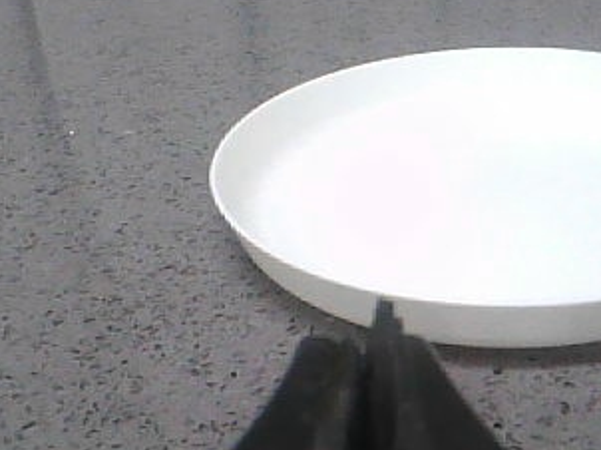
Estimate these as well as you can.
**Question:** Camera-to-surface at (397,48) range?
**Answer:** 0.475 metres

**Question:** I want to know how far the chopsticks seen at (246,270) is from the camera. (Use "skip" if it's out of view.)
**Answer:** skip

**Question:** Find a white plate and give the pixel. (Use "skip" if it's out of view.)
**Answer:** (516,188)

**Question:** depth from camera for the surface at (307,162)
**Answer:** 0.352 metres

